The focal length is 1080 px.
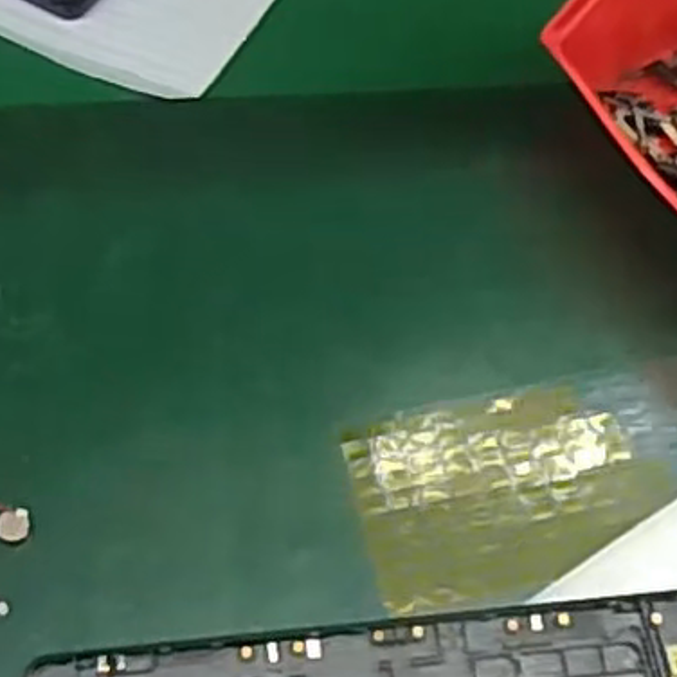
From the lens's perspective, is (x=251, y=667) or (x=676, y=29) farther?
(x=676, y=29)

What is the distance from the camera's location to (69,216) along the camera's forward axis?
373mm

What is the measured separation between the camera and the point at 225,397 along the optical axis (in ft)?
1.133

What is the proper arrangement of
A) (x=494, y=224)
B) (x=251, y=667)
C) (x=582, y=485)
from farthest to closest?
1. (x=494, y=224)
2. (x=582, y=485)
3. (x=251, y=667)

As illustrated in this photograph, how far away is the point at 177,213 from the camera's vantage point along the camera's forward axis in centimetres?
38.0

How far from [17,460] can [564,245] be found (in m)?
0.200

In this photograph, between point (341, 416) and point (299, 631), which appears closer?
point (299, 631)

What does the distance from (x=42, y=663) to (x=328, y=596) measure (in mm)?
83

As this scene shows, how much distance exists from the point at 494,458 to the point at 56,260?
0.523 ft

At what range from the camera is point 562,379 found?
365 mm

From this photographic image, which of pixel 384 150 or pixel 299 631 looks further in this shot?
pixel 384 150

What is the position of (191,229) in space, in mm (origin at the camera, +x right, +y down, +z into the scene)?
(-52, -39, 377)

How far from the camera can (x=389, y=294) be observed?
0.373 meters

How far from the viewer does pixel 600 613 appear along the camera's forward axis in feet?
1.055

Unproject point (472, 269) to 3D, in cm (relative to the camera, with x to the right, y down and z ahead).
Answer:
(4.6, -2.4, 38.1)

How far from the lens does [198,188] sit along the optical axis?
1.270 ft

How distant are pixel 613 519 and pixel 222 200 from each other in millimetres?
168

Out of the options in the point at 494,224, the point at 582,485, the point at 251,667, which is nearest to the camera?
the point at 251,667

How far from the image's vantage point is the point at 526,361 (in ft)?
1.203

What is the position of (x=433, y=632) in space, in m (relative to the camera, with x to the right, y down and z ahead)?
(0.026, 0.082, 0.314)

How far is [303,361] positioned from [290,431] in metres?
0.025

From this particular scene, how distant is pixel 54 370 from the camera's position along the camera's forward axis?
0.344 m

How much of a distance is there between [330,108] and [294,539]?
173 millimetres
